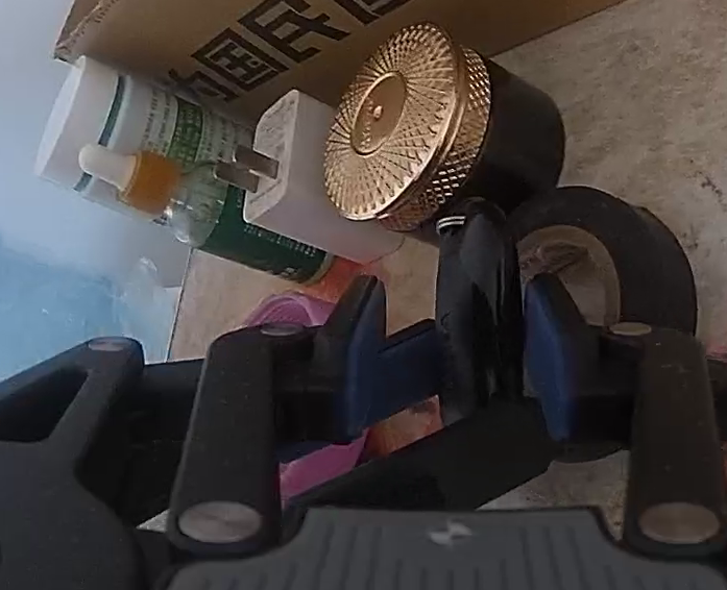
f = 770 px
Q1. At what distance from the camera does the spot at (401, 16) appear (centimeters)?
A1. 23.0 centimeters

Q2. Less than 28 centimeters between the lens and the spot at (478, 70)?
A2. Yes

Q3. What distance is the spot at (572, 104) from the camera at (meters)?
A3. 0.213 meters

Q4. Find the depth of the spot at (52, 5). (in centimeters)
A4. 88.7 centimeters

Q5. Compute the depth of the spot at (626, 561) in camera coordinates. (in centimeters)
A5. 5.7 centimeters

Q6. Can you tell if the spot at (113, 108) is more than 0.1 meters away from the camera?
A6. Yes

